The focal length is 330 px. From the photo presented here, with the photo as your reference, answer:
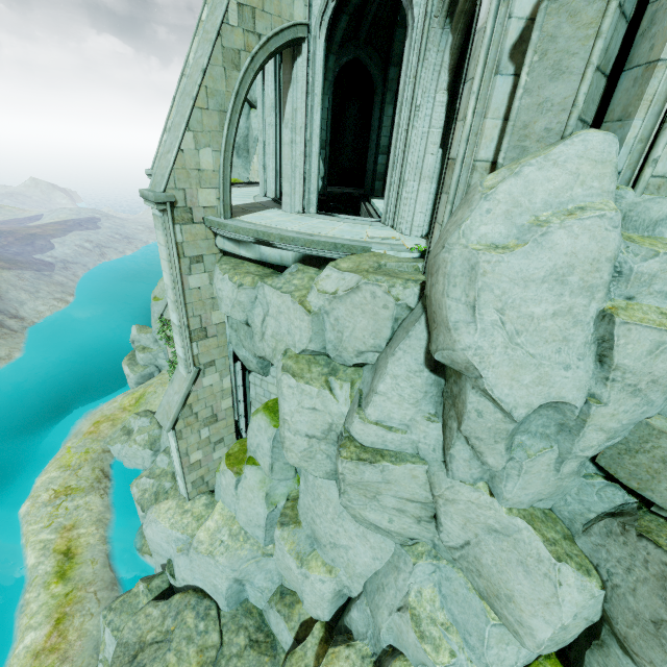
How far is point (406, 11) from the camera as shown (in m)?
7.80

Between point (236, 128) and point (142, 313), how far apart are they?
1567 inches

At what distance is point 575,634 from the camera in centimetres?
445

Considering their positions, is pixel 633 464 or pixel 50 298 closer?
pixel 633 464

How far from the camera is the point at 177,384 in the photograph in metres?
10.2

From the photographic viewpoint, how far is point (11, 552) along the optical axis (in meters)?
15.6

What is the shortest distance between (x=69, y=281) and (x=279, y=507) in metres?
46.0

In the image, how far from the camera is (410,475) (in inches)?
215

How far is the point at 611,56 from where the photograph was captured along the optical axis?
3639 millimetres

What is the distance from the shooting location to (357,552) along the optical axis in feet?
24.5

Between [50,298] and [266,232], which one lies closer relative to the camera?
[266,232]

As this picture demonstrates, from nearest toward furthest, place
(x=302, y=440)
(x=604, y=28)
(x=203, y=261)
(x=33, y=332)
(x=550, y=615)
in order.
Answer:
(x=604, y=28) → (x=550, y=615) → (x=302, y=440) → (x=203, y=261) → (x=33, y=332)

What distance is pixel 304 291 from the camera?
6.84 meters

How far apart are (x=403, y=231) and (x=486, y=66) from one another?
457 centimetres

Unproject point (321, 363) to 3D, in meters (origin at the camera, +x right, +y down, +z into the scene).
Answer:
(-0.24, 0.61, 6.80)

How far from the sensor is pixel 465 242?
351cm

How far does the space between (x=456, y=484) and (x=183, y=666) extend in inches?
372

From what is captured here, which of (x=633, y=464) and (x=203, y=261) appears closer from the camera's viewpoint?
(x=633, y=464)

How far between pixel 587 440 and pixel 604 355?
1.04 m

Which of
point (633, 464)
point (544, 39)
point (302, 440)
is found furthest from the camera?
point (302, 440)

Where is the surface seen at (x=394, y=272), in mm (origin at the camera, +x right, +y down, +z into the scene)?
(1126, -1126, 6160)

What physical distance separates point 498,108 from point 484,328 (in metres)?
3.04

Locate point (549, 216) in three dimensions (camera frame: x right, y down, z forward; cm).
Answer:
(218, -118, 337)
